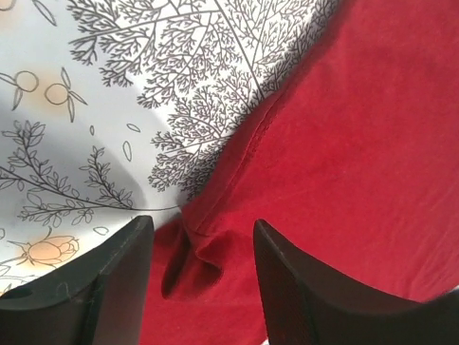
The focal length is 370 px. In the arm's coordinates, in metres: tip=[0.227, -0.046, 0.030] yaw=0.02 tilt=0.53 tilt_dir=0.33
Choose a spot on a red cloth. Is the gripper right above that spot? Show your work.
Red cloth: at (377, 160)
Going straight down, the gripper lands at: (178, 197)
Error right in the image ≈ 0.127 m
Error up in the image ≈ -0.023 m, after correcting for the viewing angle (in raw pixels, the point is above the landing spot)
Image right, in the arm's axes = (cos(yaw), sin(yaw)) = (cos(0.02), sin(0.02)) = (1.000, 0.020)
Image up, in the arm's axes = (-sin(yaw), cos(yaw)) = (-0.020, 1.000)
Move = error right × image right + error up × image up = 0.127 × (1.000, 0.020) + (-0.023) × (-0.020, 1.000) = (0.127, -0.020) m
New position = tip + move = (0.227, -0.046) + (0.127, -0.020) = (0.354, -0.066) m
Length of the move = √(0.127² + (-0.020)²) = 0.129 m
Lined up (within 0.02 m)? 0.129 ≥ 0.02, so no
